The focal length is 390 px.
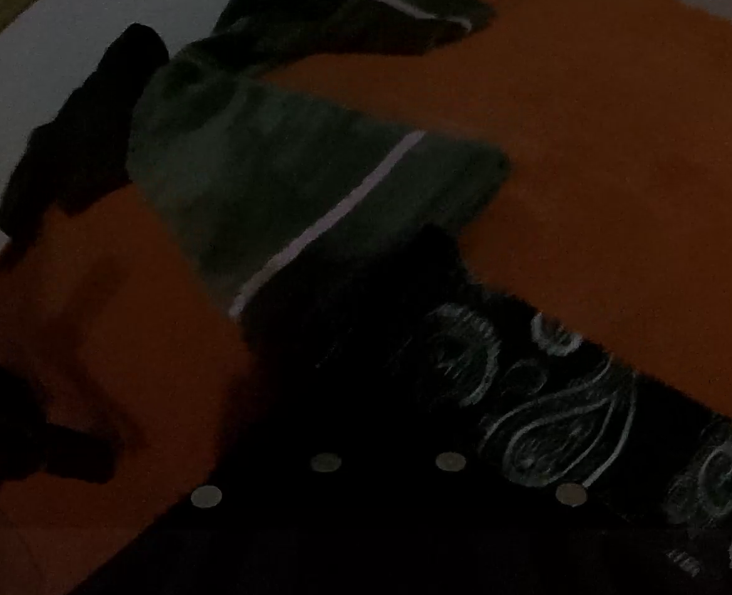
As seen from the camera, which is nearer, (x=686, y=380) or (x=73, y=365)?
(x=686, y=380)

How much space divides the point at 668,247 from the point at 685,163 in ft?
0.29

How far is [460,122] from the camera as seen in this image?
0.26m

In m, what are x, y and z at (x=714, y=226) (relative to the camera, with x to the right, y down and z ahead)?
(0.205, -0.040, 0.156)

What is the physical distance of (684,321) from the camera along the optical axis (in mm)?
139

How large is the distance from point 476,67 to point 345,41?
201 millimetres

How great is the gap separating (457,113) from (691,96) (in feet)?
0.76

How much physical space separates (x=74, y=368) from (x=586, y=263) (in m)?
0.35

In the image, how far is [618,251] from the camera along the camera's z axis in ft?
0.56

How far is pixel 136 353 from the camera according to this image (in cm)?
21.8

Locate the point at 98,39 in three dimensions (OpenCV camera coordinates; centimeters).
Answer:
(-45.9, -42.1, 42.0)

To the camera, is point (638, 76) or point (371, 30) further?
point (371, 30)

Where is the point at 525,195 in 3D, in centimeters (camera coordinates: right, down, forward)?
(9.3, -5.9, 20.8)

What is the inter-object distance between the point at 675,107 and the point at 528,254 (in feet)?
0.74

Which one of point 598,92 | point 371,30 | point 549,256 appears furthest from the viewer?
point 371,30

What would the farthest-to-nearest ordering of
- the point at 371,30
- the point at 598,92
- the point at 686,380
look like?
the point at 371,30
the point at 598,92
the point at 686,380

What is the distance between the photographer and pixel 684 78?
0.24 m

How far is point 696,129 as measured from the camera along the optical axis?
199mm

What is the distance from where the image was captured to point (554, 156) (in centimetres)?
21.9

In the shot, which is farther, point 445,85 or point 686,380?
point 445,85

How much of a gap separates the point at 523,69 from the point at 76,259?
1.577ft

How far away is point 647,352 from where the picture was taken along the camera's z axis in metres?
0.14

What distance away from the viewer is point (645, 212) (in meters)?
0.18
